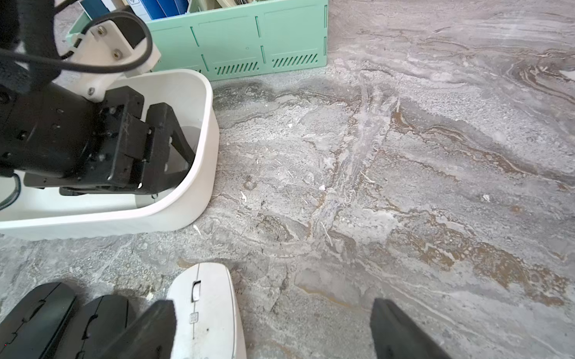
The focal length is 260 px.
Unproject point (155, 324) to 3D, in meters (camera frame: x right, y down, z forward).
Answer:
(-0.040, 0.041, 0.079)

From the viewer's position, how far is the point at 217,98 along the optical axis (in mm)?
347

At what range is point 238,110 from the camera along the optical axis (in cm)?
33.2

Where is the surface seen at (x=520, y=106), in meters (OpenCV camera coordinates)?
(0.250, -0.074, 0.287)

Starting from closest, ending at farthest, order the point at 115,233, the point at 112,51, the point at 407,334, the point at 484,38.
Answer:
the point at 407,334
the point at 112,51
the point at 115,233
the point at 484,38

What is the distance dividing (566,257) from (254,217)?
0.834 feet

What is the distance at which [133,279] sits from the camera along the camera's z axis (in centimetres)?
24.2

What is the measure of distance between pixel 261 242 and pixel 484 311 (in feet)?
0.587

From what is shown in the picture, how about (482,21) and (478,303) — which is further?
(482,21)

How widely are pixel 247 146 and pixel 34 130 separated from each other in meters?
0.188

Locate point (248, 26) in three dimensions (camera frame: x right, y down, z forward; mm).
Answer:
(-48, -173, 303)

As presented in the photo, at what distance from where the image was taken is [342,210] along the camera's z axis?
25.2 centimetres

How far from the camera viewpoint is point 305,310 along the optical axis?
0.707 ft

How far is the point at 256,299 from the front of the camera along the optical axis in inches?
8.77

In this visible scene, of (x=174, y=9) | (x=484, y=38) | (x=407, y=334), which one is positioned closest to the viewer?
(x=407, y=334)

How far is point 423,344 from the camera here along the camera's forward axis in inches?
3.15

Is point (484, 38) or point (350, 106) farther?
point (484, 38)

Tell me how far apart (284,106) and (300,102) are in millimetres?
22

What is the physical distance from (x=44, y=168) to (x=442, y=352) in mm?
217

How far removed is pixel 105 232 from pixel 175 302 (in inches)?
4.33

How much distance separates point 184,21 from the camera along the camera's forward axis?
29.4 centimetres

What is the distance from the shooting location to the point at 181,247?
0.826 feet

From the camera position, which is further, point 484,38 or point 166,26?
point 484,38
